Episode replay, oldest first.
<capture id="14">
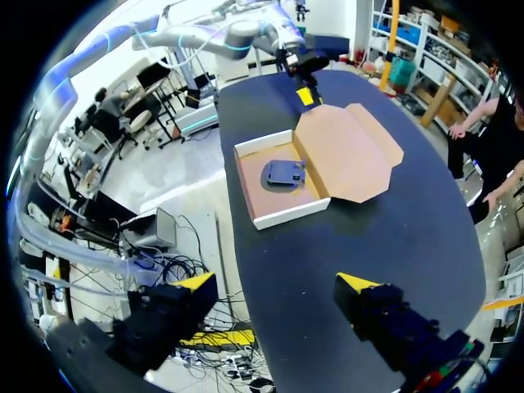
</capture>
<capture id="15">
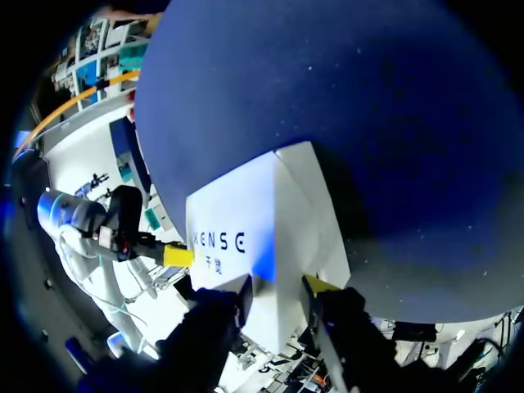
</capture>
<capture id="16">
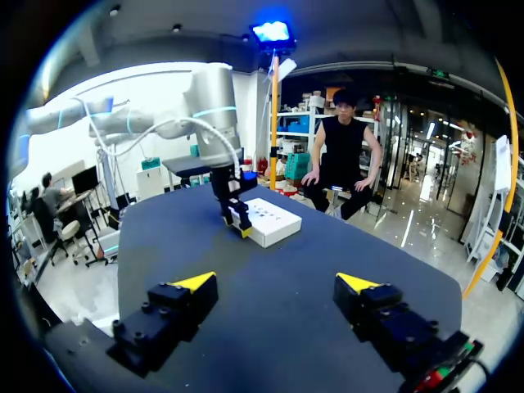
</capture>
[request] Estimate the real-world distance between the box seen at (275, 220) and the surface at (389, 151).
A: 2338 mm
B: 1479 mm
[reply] A
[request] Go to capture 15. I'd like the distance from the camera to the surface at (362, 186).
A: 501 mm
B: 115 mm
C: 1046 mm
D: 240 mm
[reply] B
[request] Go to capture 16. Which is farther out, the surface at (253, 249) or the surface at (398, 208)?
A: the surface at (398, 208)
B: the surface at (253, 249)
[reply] A
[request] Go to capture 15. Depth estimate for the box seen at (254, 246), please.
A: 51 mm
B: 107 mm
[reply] B
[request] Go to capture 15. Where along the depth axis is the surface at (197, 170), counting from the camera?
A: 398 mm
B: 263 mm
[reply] B
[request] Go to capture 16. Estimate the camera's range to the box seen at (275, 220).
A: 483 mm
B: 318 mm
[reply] A
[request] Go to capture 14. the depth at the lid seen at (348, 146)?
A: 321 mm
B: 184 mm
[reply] A
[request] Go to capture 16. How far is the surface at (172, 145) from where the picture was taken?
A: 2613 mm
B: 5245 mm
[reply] A
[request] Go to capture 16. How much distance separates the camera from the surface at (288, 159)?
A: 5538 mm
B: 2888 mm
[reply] B
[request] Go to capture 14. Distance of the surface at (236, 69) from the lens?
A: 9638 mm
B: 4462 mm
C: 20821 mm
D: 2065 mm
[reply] D
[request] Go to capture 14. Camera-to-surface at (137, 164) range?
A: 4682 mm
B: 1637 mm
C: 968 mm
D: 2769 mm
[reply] B
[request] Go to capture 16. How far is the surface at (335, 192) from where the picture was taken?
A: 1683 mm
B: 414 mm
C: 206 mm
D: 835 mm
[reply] A
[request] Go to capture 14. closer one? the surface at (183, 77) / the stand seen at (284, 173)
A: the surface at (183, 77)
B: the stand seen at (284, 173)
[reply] B
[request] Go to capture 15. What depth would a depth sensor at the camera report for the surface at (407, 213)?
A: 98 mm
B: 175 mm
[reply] A
